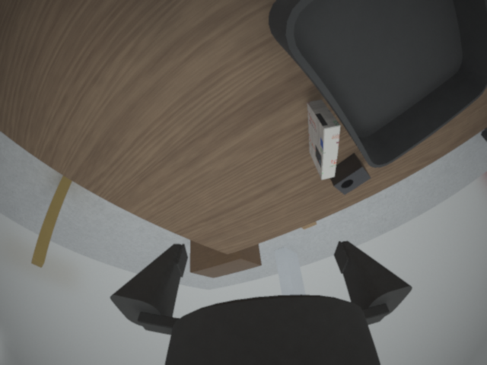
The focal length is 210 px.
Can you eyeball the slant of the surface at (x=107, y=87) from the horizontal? Approximately 0 deg
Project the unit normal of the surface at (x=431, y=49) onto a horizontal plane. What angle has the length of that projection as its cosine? Approximately 90 deg
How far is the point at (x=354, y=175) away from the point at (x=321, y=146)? Approximately 12.8cm
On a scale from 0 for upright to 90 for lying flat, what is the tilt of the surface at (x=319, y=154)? Approximately 2 deg
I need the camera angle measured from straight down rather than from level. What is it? Approximately 51 deg
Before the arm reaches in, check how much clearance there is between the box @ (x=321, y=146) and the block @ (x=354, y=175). Approximately 5.9cm
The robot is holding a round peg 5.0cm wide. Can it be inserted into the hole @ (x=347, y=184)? No
